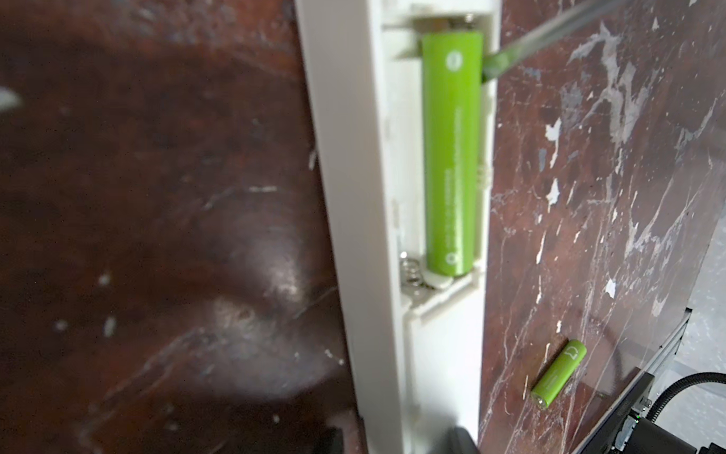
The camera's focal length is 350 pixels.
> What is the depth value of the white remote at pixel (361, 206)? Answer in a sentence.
It's 6.8 centimeters away.
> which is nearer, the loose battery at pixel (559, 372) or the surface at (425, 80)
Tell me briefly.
the surface at (425, 80)
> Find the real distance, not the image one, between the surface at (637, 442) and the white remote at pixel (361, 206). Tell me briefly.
Around 42.4 centimeters, point to point.
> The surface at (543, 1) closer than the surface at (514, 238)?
yep
